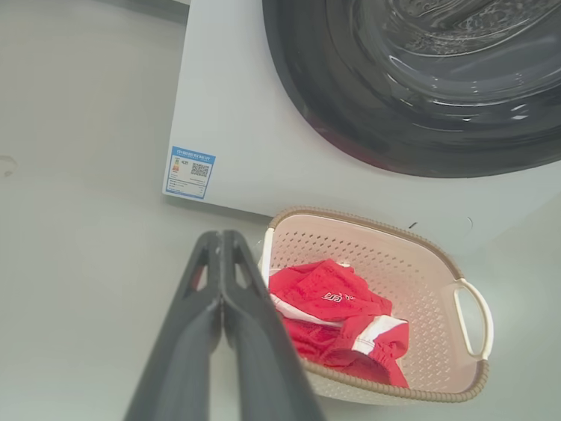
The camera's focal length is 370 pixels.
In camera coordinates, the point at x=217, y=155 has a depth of 57.4 centimetres.
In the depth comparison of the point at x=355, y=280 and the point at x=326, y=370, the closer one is the point at x=326, y=370.
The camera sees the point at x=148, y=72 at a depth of 90.6 centimetres.
